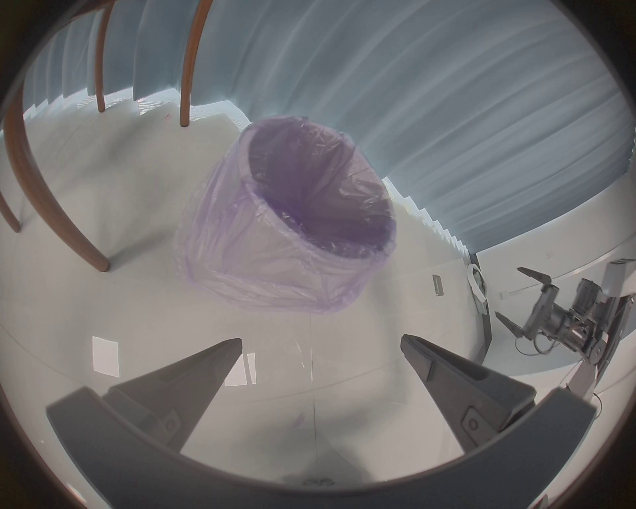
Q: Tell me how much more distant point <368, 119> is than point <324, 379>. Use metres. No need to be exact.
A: about 0.14 meters
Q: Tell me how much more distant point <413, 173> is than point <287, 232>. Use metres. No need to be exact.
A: about 0.56 meters
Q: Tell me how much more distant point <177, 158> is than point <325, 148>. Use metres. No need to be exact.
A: about 0.08 meters
